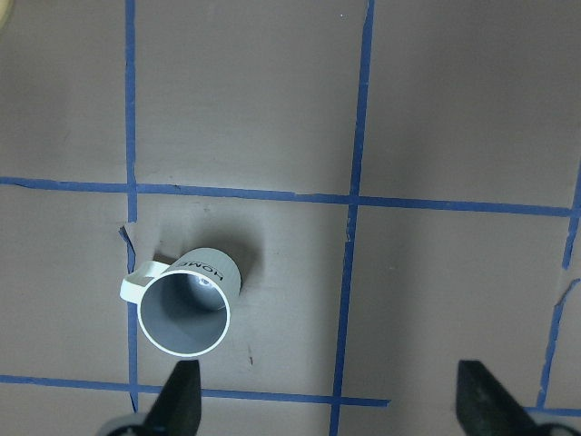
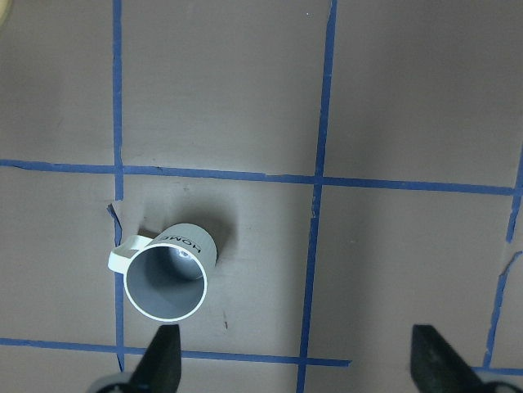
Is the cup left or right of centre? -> Left
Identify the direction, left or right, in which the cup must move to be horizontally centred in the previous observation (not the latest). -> Right
